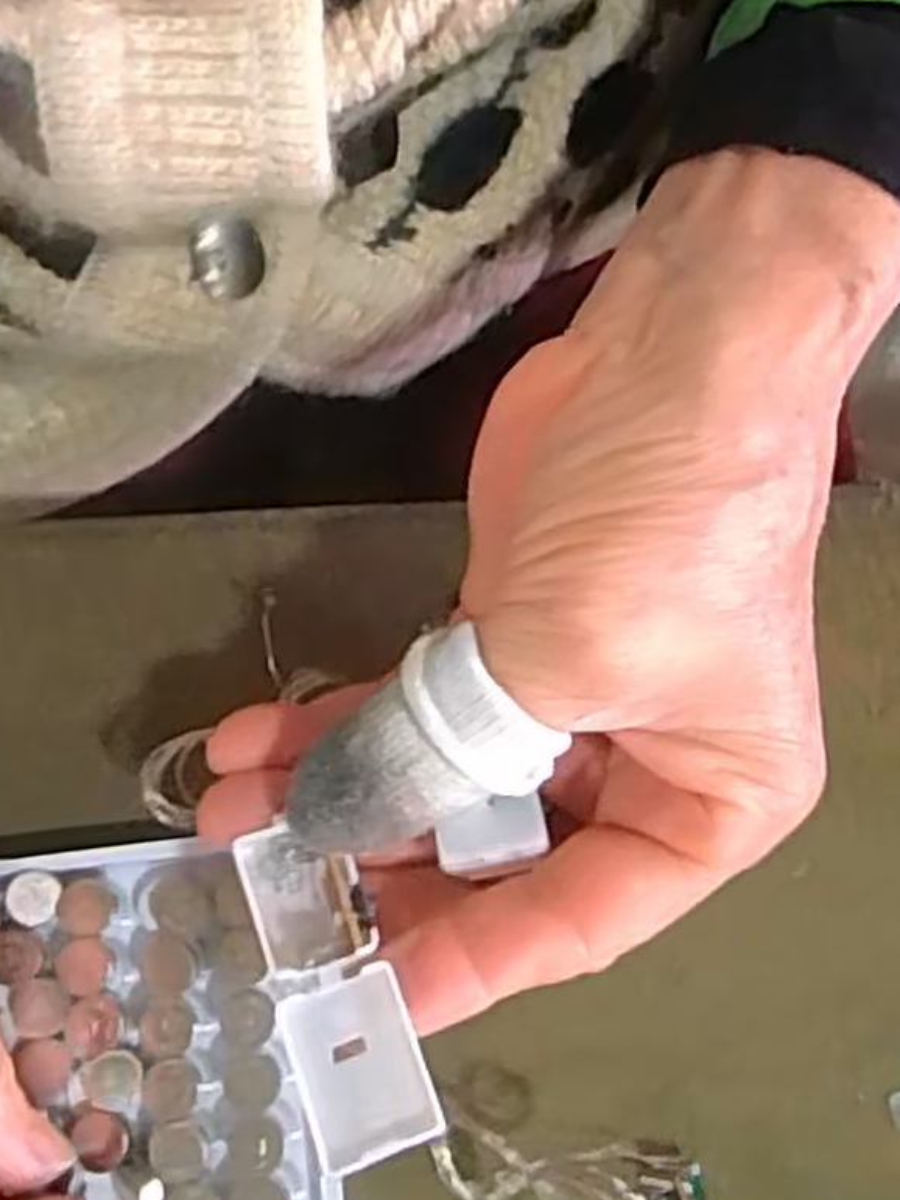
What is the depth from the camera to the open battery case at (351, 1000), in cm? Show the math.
Edges: (277, 824), (385, 1162)
True span across the line of sight ≈ 5.7 cm
Span in pixels = √((385 − 277)² + (1162 − 824)²) = 355 px
Focal length ≈ 1190 px
Distance = focal length × true span ÷ span in pixels = 1190 × 5.7 ÷ 355 = 19.1 cm
